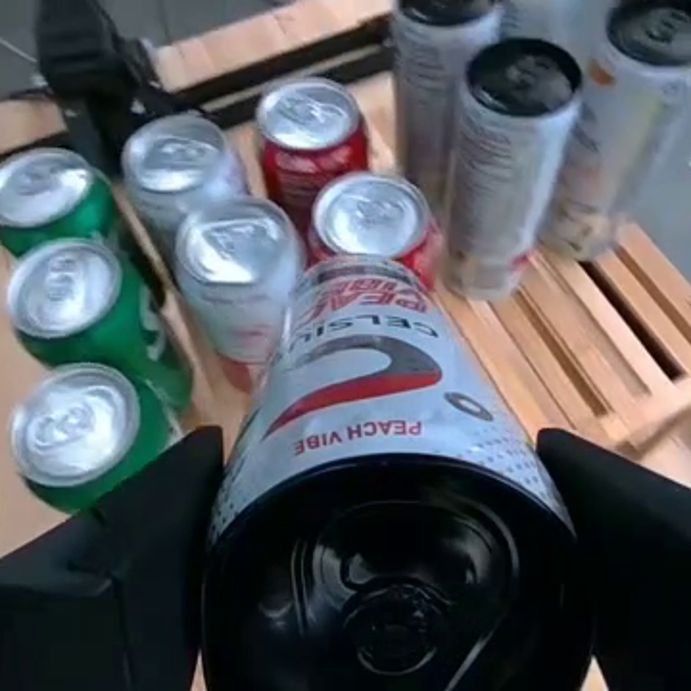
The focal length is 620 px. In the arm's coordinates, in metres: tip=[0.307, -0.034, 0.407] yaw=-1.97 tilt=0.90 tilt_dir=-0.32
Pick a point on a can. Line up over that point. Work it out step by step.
Can: at (365, 415)
Going straight down, the gripper lands at: (399, 449)
Offset right in the picture ≈ -0.005 m
Offset up in the picture ≈ -0.004 m
Picture right, in the arm's axes = (cos(yaw), sin(yaw)) = (cos(-1.97), sin(-1.97)) = (-0.389, -0.921)
Picture up, in the arm's axes = (-sin(yaw), cos(yaw)) = (0.921, -0.389)
Move = offset right × picture right + offset up × picture up = -0.005 × (-0.389, -0.921) + (-0.004) × (0.921, -0.389) = (-0.002, 0.006) m
Goal = tip + move = (0.307, -0.034) + (-0.002, 0.006) = (0.305, -0.028) m
Distance to move = √((-0.002)² + 0.006²) = 0.006 m
Already lined up (within 0.02 m)? 0.006 < 0.02, so yes
